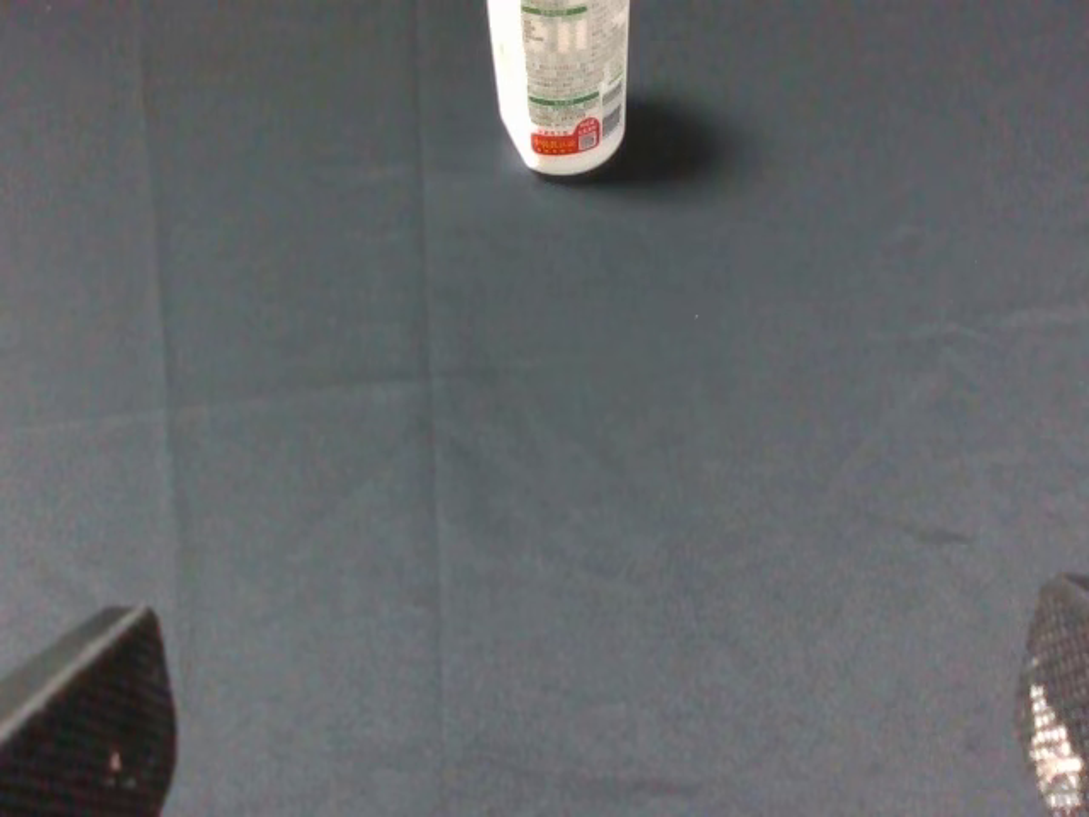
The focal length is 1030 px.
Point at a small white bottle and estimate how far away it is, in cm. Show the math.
Location: (557, 50)
Opposite edges: (497, 87), (625, 87)
Size in the image = 625 - 497 = 128 px
Real size ~ 5.3 cm
Depth = focal length * real size / size in the image = 1030 * 5.3 / 128 = 42.6 cm
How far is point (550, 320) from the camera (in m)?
0.422
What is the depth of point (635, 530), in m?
0.382
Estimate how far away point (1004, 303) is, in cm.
41.8
